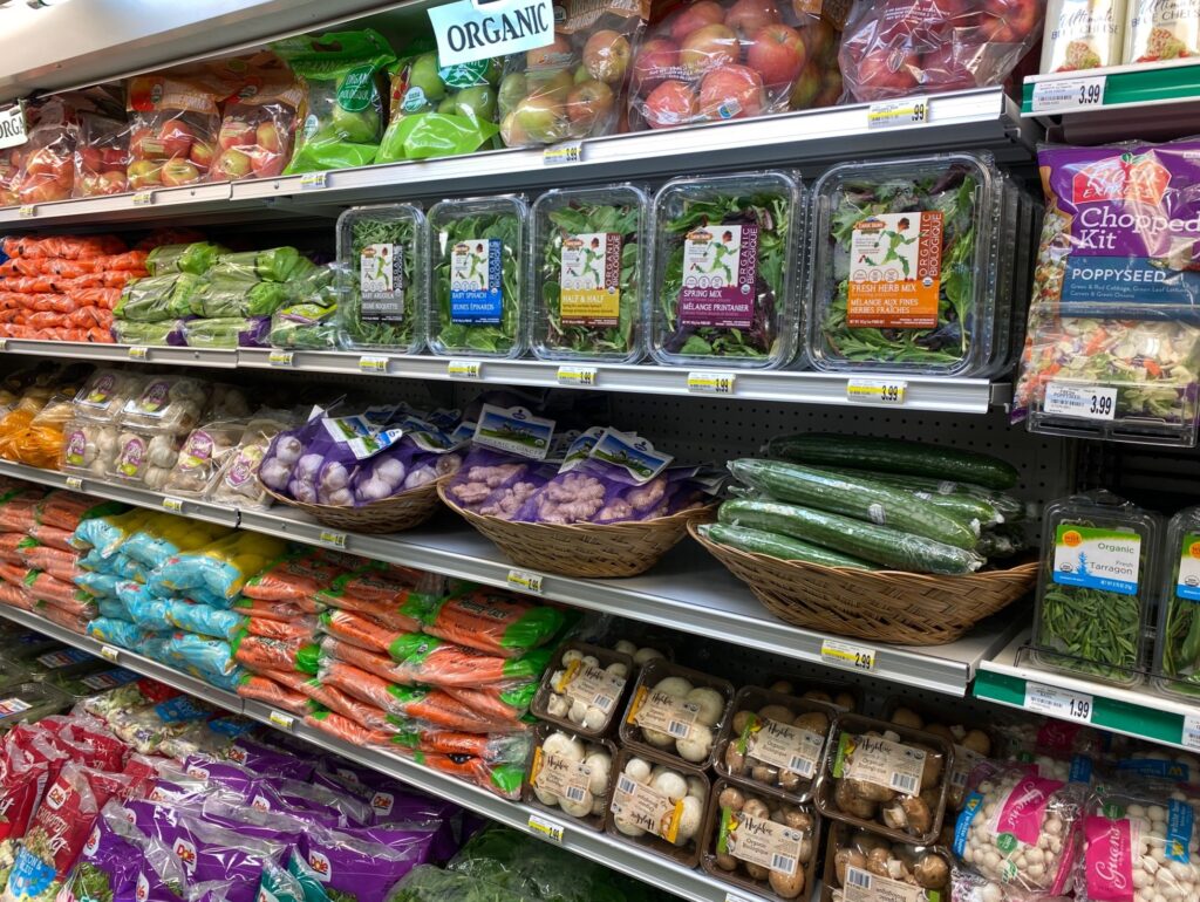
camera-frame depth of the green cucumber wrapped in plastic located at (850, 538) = 1.29 m
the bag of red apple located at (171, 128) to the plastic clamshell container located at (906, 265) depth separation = 0.91 m
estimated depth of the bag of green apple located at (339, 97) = 1.89 m
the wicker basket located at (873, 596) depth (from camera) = 1.28 m
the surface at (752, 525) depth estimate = 1.38 m
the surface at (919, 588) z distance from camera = 1.26 m
